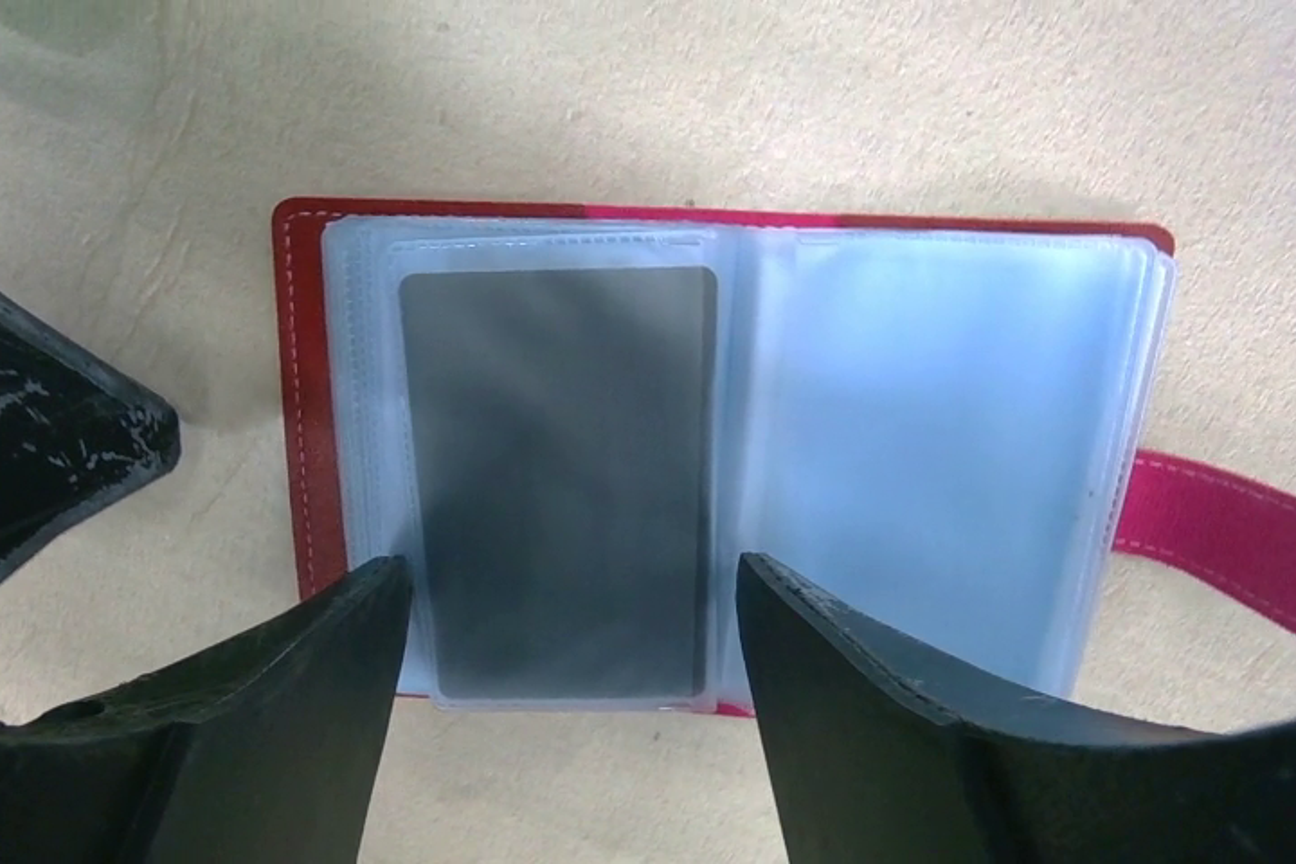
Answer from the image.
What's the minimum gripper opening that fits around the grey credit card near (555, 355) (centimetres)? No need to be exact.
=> I'd put it at 5 cm.
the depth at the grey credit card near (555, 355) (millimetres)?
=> I'd say 138 mm.
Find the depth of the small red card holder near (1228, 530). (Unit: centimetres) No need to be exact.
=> Approximately 15 cm.
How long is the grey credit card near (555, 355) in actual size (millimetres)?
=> That's around 83 mm.
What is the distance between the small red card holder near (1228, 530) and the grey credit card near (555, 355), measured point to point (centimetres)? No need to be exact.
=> It's about 14 cm.
